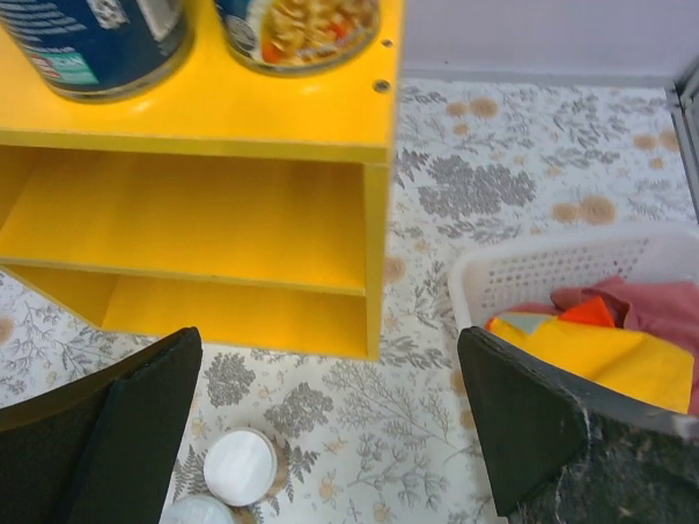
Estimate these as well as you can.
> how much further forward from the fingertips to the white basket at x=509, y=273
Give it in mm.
About 226 millimetres
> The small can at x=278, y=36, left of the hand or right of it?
Left
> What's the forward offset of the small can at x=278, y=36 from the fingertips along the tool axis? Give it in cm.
About 13.5 centimetres
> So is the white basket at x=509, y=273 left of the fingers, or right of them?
Right
